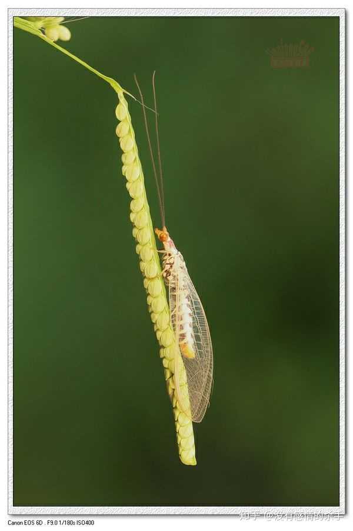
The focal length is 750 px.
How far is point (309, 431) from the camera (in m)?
0.086
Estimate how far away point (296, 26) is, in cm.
8.4
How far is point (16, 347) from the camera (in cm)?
8.5
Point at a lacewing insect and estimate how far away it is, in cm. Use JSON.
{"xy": [184, 307], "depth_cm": 8.2}
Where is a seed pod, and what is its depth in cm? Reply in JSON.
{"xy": [153, 277], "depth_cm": 8.0}
